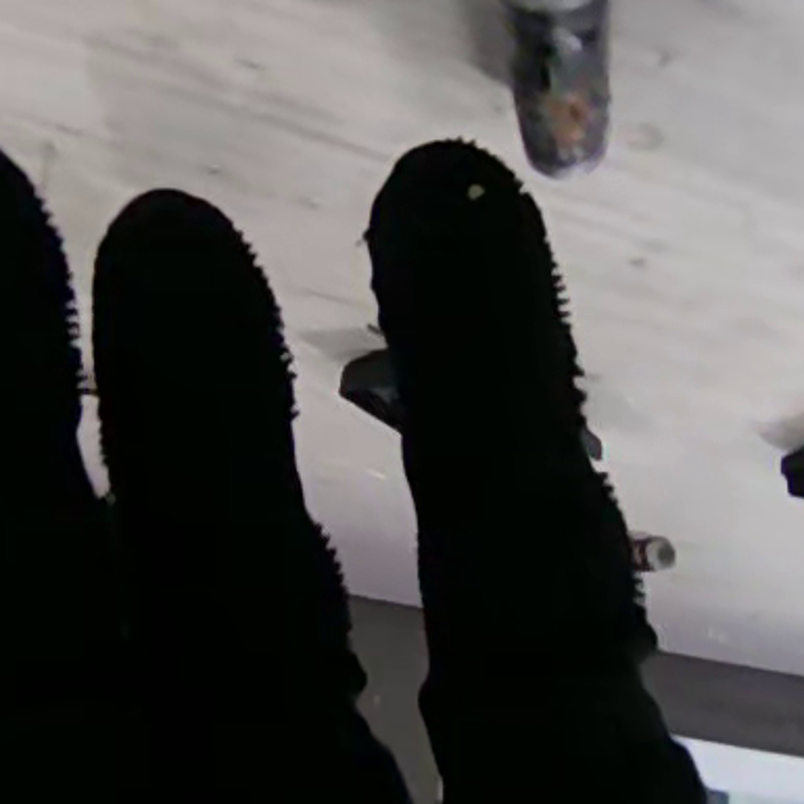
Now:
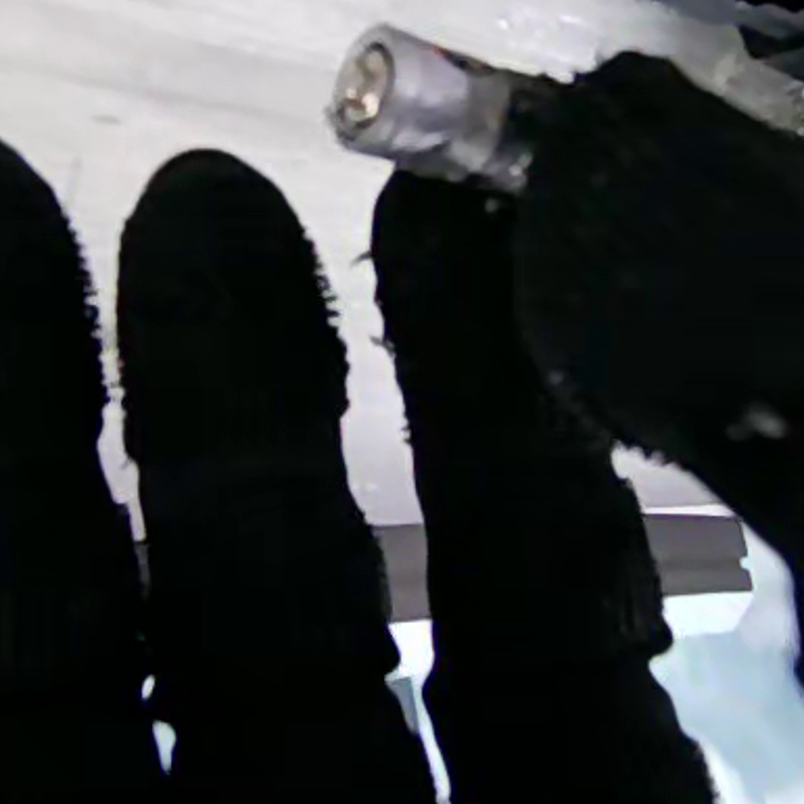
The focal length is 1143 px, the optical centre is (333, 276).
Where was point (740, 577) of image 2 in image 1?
out of view
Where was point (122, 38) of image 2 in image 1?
[646, 471]
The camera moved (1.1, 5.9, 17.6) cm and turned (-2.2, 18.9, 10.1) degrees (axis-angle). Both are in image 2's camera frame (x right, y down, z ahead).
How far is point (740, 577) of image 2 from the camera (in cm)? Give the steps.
Same point in image 1: out of view, so can't triangulate
Depth by eye ≈ 81.7 cm
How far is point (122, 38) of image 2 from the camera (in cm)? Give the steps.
Same point in image 1: (646, 471)
Lens distortion: small
With the camera's turn undone = (646, 471) rotated by (2.2, -18.9, -10.1) degrees = (287, 397)
Parallax in y = 397 − 38 = 359 px
Pixels from centre = 397 − 276 = 121 px
Depth = (focal length × move down − pixels from centre × move ahead) / parallax = (1143 × 5.9 − 121 × 17.6) / 359 = (6743.7 − 2129.6) / 359 = 4614.1 / 359 = 12.9 cm
